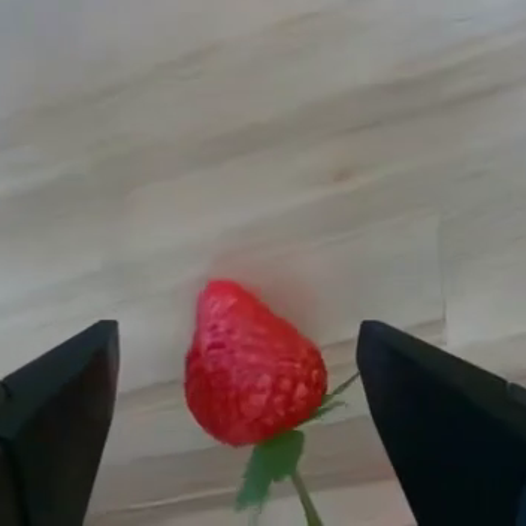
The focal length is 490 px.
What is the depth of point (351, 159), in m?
0.100
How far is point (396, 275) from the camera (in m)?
0.117
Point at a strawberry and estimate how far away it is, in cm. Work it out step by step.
Pixel: (256, 374)
Edge pixels: (194, 335), (303, 420)
Size in the image = √((303 - 194)² + (420 - 335)²) = 138 px
Real size ≈ 2.9 cm
Depth = focal length × real size / size in the image = 490 × 2.9 / 138 = 10.3 cm
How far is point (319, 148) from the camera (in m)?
0.099
